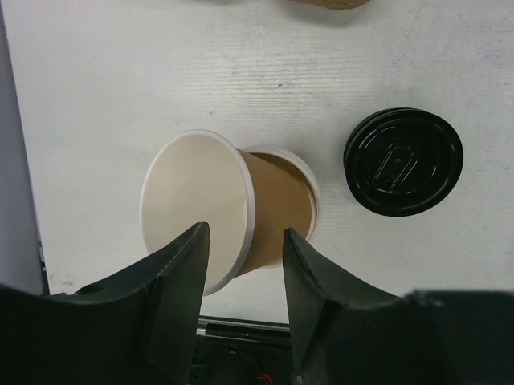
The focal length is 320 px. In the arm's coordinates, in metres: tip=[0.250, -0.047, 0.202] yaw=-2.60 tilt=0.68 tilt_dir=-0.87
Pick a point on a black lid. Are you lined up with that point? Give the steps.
Black lid: at (404, 156)
Going straight down, the gripper lands at: (276, 174)
Gap right in the picture ≈ 0.112 m
Gap up in the picture ≈ 0.026 m
Picture right, in the arm's axes = (cos(yaw), sin(yaw)) = (cos(-2.60), sin(-2.60)) = (-0.857, -0.516)
Picture up, in the arm's axes = (-sin(yaw), cos(yaw)) = (0.516, -0.857)
Move = gap right × picture right + gap up × picture up = 0.112 × (-0.857, -0.516) + 0.026 × (0.516, -0.857) = (-0.083, -0.080) m
New position = tip + move = (0.250, -0.047) + (-0.083, -0.080) = (0.167, -0.127) m
Length of the move = √((-0.083)² + (-0.080)²) = 0.115 m
Lined up (within 0.02 m)? 0.115 ≥ 0.02, so no
